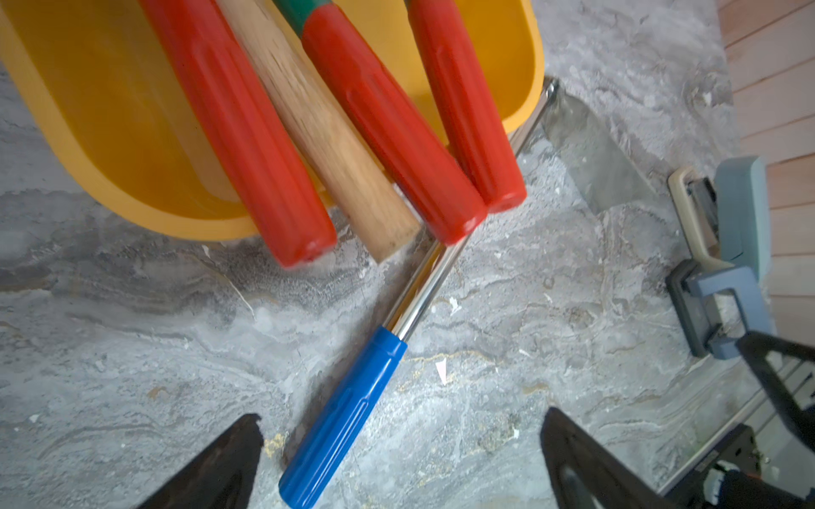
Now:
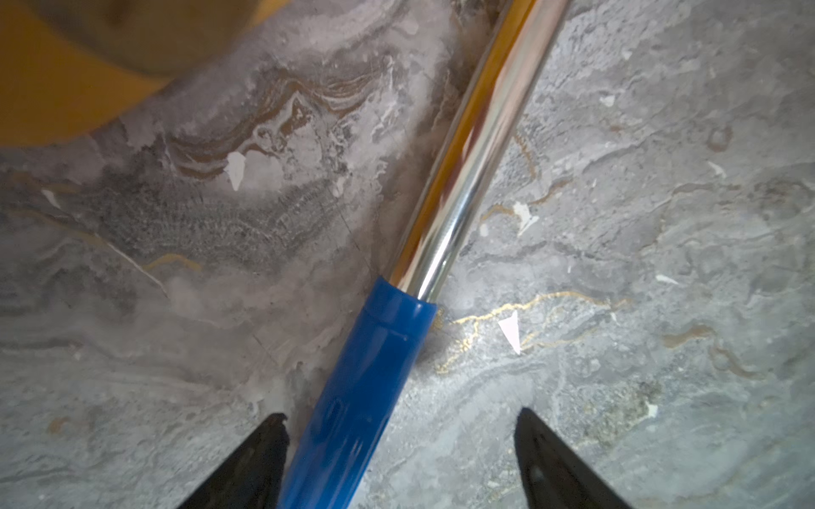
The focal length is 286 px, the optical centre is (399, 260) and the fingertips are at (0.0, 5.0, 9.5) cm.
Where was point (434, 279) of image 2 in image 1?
[408, 331]
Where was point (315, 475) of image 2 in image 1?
[328, 435]
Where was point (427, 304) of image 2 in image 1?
[404, 343]
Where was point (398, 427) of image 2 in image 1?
[370, 424]
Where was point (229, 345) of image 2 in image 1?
[281, 353]
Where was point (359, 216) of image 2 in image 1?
[370, 290]
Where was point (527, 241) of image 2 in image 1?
[455, 319]
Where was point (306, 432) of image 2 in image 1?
[324, 410]
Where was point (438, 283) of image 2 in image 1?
[410, 333]
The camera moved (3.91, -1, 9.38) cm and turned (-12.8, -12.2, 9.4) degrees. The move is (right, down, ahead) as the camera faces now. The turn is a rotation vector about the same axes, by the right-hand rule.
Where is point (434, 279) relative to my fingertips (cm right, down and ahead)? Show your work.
Same point in image 1: (408, 331)
Lens distortion: small
With the camera's turn undone = (408, 331) rotated by (12.8, 12.2, -9.4) degrees = (476, 260)
Shift in x = 476 - 434 = 42 px
Pixels from centre = 476 - 399 = 77 px
Depth = (focal length * move right - pixels from centre * move ahead) / shift = (286 * 3.91 - 77 * 9.38) / 42 = (1118.26 - 722.26) / 42 = 396 / 42 = 9.4 cm
Right of the camera = (x - centre x) * depth / focal length = (434 - 399) * 9.4 / 286 = 1.2 cm
Down from the camera = (y - centre y) * depth / focal length = (279 - 260) * 9.4 / 286 = 0.6 cm
Offset = (right, down, depth) - fingertips = (1.2, 0.6, 9.4) - (0.0, 5.0, 9.5) = (1.2, -4.4, -0.1) cm
Between the fingers? no
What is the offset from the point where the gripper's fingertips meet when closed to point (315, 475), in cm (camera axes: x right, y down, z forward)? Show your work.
Same point in image 1: (328, 435)
Lens distortion: small
With the camera's turn undone = (328, 435) rotated by (12.8, 12.2, -9.4) degrees = (415, 358)
Shift in y = 358 - 475 = -117 px
Pixels from centre = 358 - 260 = 98 px
Depth = (focal length * move down - pixels from centre * move ahead) / shift = (286 * (-1) - 98 * 9.38) / (-117) = (-286 - 919.24) / (-117) = -1205.24 / (-117) = 10.3 cm
Right of the camera ≈ -3.0 cm
Down from the camera ≈ 7.3 cm
Offset = (right, down, depth) - fingertips = (-3.0, 7.3, 10.3) - (0.0, 5.0, 9.5) = (-3.0, 2.3, 0.8) cm
Between the fingers? no
